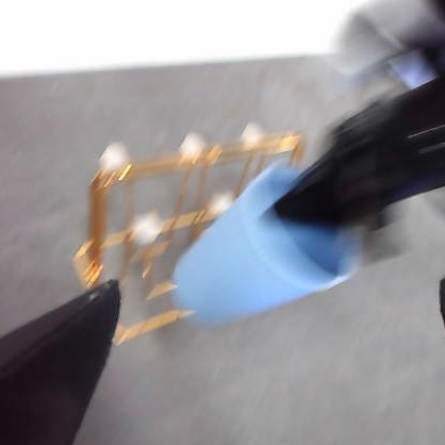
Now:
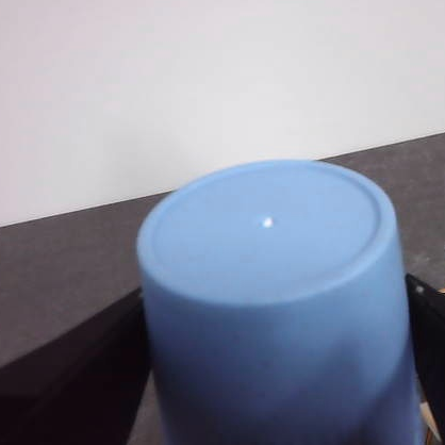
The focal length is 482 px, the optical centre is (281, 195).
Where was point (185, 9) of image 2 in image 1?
out of view
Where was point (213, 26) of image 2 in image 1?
out of view
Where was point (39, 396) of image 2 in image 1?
on the gripper
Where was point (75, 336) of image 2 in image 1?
on the gripper
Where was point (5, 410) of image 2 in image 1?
on the gripper
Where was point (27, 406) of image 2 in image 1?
on the gripper
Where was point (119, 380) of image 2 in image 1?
on the gripper
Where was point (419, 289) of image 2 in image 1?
on the gripper
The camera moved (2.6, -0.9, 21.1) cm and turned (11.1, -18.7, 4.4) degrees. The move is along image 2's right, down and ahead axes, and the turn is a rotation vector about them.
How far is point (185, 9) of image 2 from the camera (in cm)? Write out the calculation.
Same point in image 1: out of view, so can't triangulate
Depth: about 58.4 cm
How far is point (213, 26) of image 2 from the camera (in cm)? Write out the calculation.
Same point in image 1: out of view, so can't triangulate
Depth: about 60.3 cm
